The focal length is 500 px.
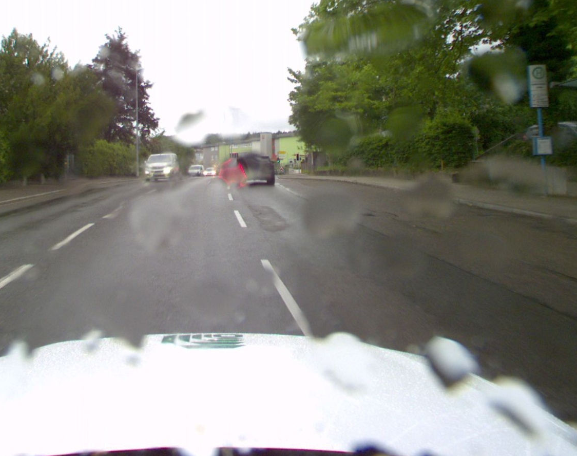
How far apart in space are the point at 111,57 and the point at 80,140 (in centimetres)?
2223

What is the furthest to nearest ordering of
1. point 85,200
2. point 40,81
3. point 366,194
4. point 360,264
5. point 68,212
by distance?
point 40,81, point 366,194, point 85,200, point 68,212, point 360,264

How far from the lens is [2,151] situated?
21122 millimetres

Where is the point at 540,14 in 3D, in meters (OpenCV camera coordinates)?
(7.04, -6.08, 15.03)

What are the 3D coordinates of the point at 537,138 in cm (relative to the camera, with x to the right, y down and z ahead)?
(642, -246, 1450)

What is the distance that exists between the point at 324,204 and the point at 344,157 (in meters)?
19.5

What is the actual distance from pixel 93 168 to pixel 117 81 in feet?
55.7

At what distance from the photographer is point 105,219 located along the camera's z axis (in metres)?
11.0

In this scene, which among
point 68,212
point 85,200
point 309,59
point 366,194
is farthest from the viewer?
point 309,59

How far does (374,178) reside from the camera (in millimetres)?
25139

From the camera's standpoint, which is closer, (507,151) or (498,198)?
(498,198)

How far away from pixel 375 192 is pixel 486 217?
7.17 metres

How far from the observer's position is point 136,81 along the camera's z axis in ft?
159

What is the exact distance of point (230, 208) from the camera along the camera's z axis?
13.4 m

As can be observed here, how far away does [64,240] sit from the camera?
8.22 meters

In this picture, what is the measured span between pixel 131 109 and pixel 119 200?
123ft

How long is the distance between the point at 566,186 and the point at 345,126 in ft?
84.4

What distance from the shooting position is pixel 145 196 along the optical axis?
1743cm

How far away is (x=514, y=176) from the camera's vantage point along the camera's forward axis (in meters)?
16.7

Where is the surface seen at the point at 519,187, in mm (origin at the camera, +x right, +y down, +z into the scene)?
(6726, -1330, 16537)

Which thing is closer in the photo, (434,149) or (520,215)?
(520,215)

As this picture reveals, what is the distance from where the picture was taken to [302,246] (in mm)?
8305

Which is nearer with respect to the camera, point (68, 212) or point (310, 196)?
point (68, 212)
